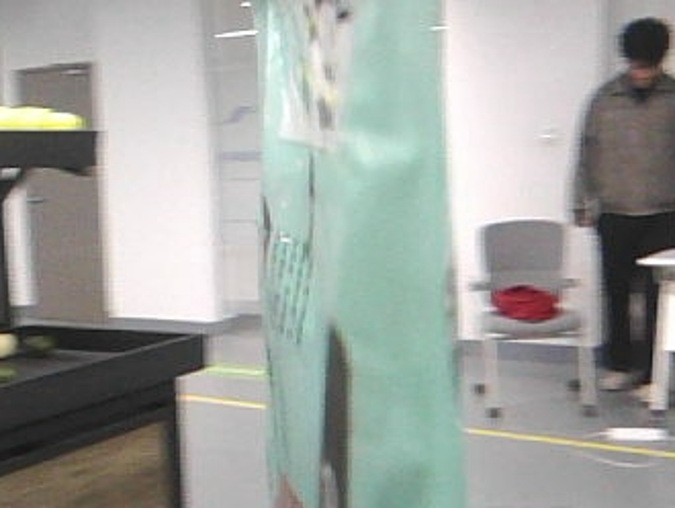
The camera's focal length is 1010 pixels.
1. What is the distance between the camera and the point at [430, 396]?
~78 mm
2. Which sits further from the lens, the point at [170, 355] or the point at [281, 388]?
The point at [170, 355]
3. Could you tell me how far apart the point at [389, 302] and the point at [80, 506] really are?
~2485 mm
